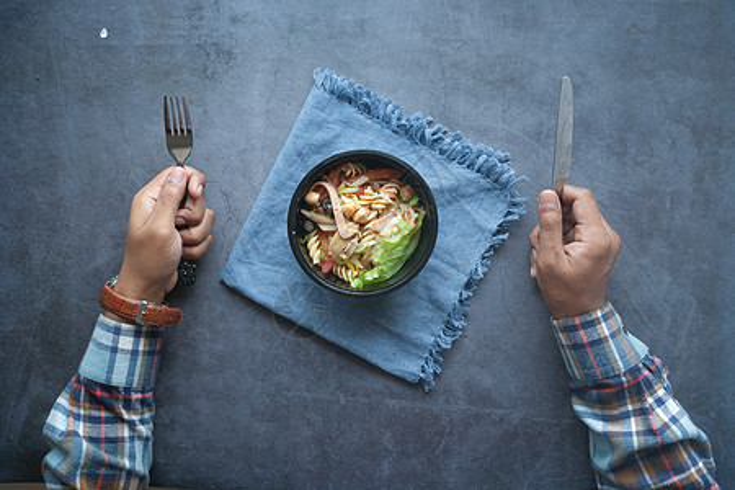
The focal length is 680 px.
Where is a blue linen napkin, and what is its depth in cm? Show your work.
Location: (451, 262)
Edge pixels: (373, 92), (386, 369)
Span in the image = √((386 - 373)² + (369 - 92)²) = 277 px
True span ≈ 29.7 cm
Depth = focal length · true span / span in the image = 680 · 29.7 / 277 = 72.9 cm
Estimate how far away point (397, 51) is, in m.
0.739
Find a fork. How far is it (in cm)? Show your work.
Location: (180, 154)
Edge pixels: (175, 97), (188, 285)
Span in the image = √((188 - 175)² + (285 - 97)²) = 188 px
True span ≈ 19.3 cm
Depth = focal length · true span / span in the image = 680 · 19.3 / 188 = 69.8 cm
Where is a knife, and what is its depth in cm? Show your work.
Location: (564, 138)
Edge pixels: (559, 200), (567, 75)
Span in the image = √((567 - 559)² + (200 - 75)²) = 125 px
True span ≈ 12.3 cm
Depth = focal length · true span / span in the image = 680 · 12.3 / 125 = 66.9 cm
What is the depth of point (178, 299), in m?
0.741
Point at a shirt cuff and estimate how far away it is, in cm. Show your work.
Location: (596, 345)
Edge pixels: (554, 334), (645, 353)
Span in the image = √((645 - 554)² + (353 - 334)²) = 93 px
True span ≈ 9.4 cm
Depth = focal length · true span / span in the image = 680 · 9.4 / 93 = 68.7 cm
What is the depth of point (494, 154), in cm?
72.7
